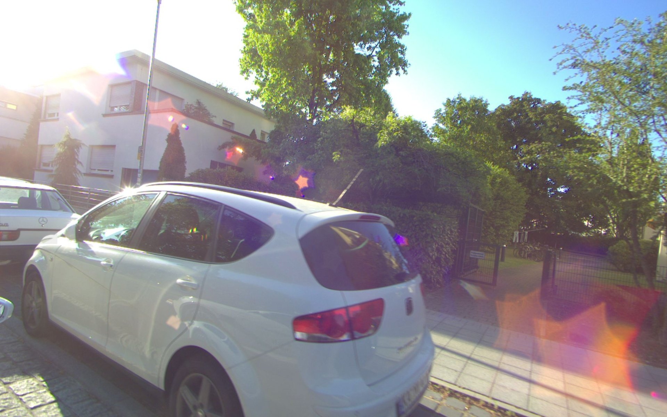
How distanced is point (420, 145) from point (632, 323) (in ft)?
16.4

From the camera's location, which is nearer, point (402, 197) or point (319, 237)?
point (319, 237)

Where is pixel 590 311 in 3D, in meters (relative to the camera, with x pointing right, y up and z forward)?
(5.32, -1.88, 7.13)

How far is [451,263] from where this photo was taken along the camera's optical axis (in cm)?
869

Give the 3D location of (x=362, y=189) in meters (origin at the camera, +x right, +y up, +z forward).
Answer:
(0.90, 0.89, 11.03)

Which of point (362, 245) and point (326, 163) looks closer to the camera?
point (362, 245)

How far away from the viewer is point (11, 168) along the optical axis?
19.4 meters

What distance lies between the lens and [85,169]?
18.8 meters

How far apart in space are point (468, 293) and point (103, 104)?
1992 centimetres

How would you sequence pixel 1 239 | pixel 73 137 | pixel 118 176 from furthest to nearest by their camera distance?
pixel 73 137, pixel 118 176, pixel 1 239

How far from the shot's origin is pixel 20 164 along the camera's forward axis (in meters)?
19.9

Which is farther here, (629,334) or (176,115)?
(176,115)

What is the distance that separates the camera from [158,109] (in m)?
17.9

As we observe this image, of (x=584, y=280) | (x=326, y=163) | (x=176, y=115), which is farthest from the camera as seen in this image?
(x=176, y=115)

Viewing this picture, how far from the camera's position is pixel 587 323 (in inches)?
239

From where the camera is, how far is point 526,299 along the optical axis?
25.6ft

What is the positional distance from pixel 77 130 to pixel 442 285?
21.6m

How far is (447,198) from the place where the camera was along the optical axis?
32.9 feet

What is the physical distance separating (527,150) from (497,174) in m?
18.6

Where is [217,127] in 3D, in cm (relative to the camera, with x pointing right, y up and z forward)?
(-585, 435, 1714)

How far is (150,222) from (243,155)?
55.5ft

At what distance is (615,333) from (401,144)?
5.24m

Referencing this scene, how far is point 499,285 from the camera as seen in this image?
365 inches
